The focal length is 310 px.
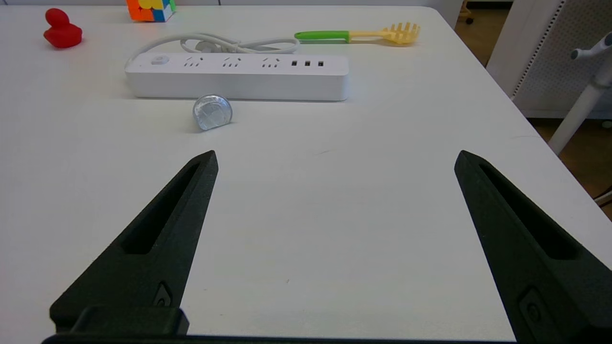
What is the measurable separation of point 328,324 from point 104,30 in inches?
26.47

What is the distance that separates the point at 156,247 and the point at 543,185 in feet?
1.197

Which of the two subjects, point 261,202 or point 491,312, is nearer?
point 491,312

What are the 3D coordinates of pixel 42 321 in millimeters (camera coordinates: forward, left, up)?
(209, 169, -99)

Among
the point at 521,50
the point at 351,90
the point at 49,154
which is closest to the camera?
the point at 49,154

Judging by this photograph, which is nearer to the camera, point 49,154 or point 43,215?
point 43,215

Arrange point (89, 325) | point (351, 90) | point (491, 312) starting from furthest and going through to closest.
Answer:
point (351, 90), point (491, 312), point (89, 325)

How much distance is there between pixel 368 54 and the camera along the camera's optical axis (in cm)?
48.7

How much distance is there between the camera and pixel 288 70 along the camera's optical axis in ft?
1.244

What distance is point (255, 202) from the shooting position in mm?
284

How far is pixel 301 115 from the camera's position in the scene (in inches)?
14.79

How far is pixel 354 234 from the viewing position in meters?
0.258

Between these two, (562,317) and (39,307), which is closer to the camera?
(562,317)

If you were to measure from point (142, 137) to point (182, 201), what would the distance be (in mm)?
289

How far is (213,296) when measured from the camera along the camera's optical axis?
0.731 ft

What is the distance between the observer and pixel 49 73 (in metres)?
0.469

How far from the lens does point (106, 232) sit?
0.861 feet

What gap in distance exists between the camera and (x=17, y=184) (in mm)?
303

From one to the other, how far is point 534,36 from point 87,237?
182.2 centimetres

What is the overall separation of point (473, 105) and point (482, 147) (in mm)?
90

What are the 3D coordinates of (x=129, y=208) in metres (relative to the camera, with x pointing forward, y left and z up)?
(0.281, 0.137, -0.024)

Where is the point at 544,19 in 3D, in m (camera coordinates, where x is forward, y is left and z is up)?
(1.239, -1.137, 0.695)

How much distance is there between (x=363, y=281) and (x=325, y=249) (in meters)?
0.038
